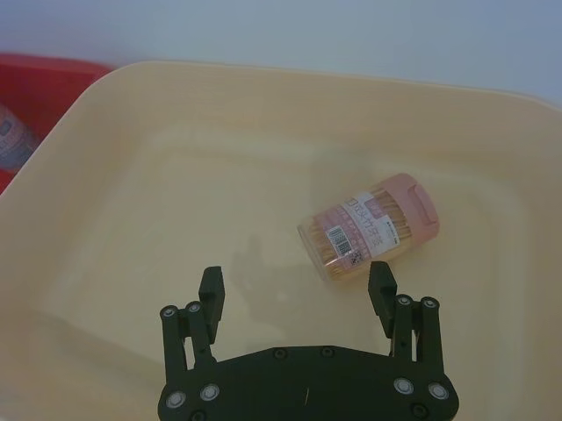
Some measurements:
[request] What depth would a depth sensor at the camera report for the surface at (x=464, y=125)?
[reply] 22.5 centimetres.
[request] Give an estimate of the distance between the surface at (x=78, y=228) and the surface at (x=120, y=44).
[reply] 15.5 centimetres.
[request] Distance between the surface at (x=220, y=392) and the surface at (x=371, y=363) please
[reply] 4.7 centimetres.
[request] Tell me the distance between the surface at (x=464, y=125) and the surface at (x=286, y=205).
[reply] 13.7 centimetres.
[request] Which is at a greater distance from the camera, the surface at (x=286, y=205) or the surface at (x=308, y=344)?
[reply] The surface at (x=286, y=205).
